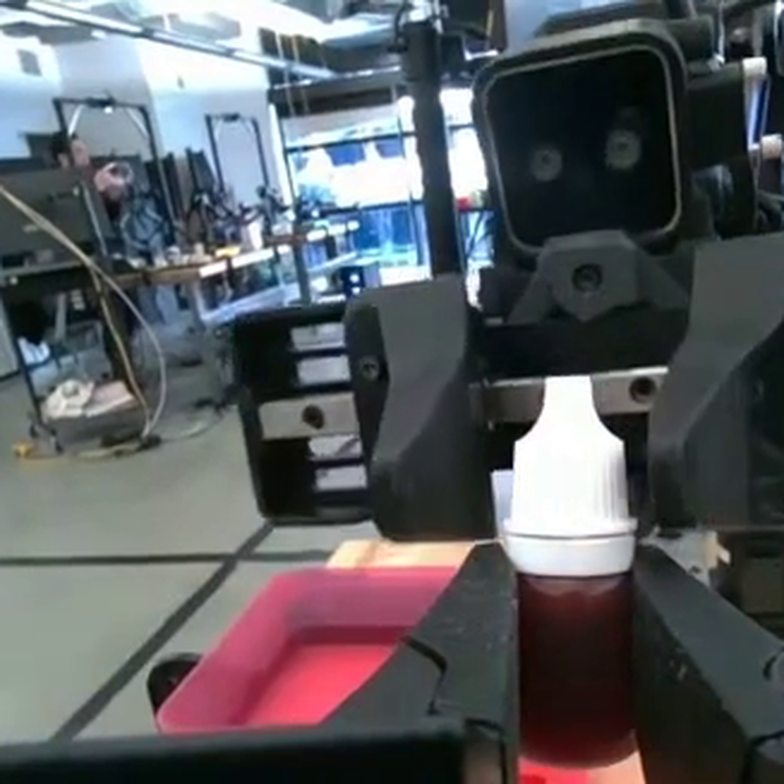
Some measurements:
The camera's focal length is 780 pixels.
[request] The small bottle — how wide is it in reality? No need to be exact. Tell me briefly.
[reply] For the small bottle, the width is 14 millimetres.
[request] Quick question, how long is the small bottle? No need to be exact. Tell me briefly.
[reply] The longest measurement of the small bottle is around 49 millimetres.
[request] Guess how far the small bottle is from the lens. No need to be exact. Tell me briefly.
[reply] The range from the camera to the small bottle is 94 millimetres.
